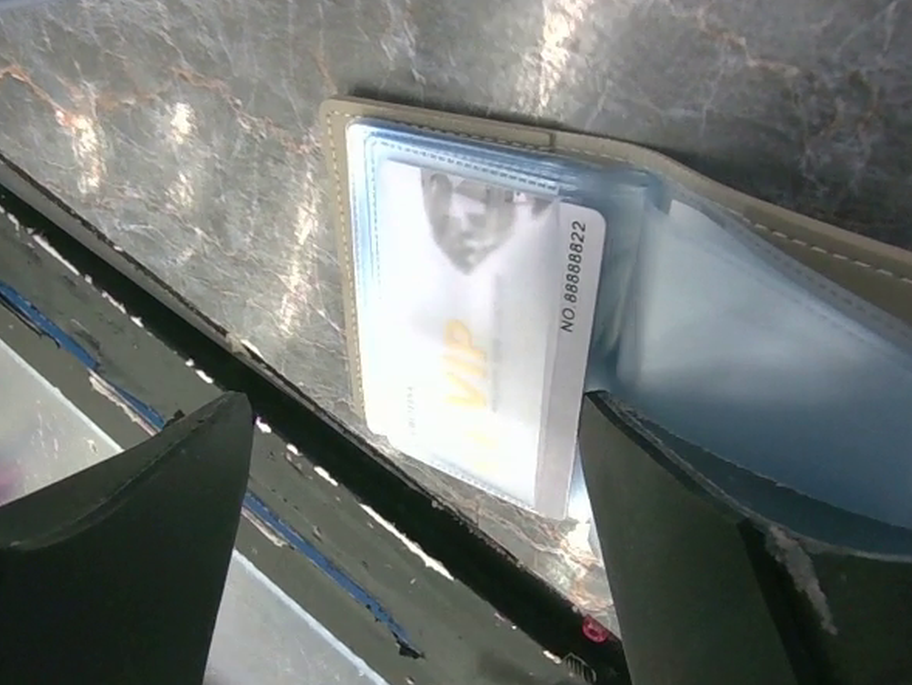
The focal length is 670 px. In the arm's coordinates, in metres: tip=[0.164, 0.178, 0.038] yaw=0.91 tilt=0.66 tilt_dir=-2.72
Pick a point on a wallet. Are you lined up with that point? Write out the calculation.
Wallet: at (860, 368)
Spot straight below the gripper: (466, 357)
Gap right in the image: about 0.076 m
Gap up in the image: about 0.029 m
Image right, in the arm's axes = (cos(yaw), sin(yaw)) = (cos(0.91), sin(0.91)) = (0.614, 0.790)
Image up, in the arm's axes = (-sin(yaw), cos(yaw)) = (-0.790, 0.614)
Move = gap right * image right + gap up * image up = 0.076 * (0.614, 0.790) + 0.029 * (-0.790, 0.614) = (0.024, 0.078) m
Target = tip + move = (0.164, 0.178) + (0.024, 0.078) = (0.188, 0.256) m
Distance to move = sqrt(0.024^2 + 0.078^2) = 0.082 m
Lined up (within 0.02 m)? 0.082 >= 0.02, so no
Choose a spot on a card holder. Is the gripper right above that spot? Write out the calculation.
Card holder: at (764, 363)
Spot straight below the gripper: (466, 357)
Gap right in the image: about 0.062 m
Gap up in the image: about 0.024 m
Image right, in the arm's axes = (cos(yaw), sin(yaw)) = (cos(0.91), sin(0.91)) = (0.614, 0.790)
Image up, in the arm's axes = (-sin(yaw), cos(yaw)) = (-0.790, 0.614)
Move = gap right * image right + gap up * image up = 0.062 * (0.614, 0.790) + 0.024 * (-0.790, 0.614) = (0.019, 0.064) m
Target = tip + move = (0.164, 0.178) + (0.019, 0.064) = (0.183, 0.242) m
Distance to move = sqrt(0.019^2 + 0.064^2) = 0.067 m
Lined up (within 0.02 m)? 0.067 >= 0.02, so no
